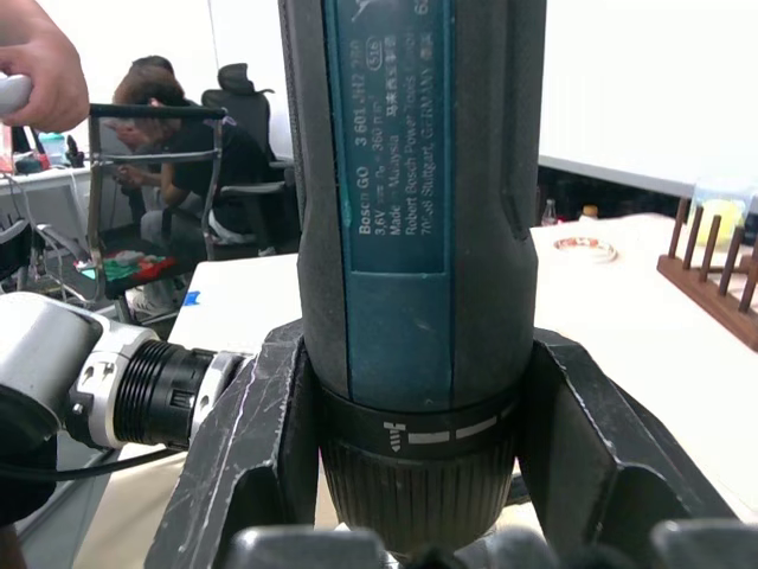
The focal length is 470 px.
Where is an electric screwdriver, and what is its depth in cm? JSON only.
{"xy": [415, 94], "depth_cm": 5.6}
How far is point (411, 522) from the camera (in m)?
0.075
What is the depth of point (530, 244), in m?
0.066
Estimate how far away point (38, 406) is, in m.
0.226
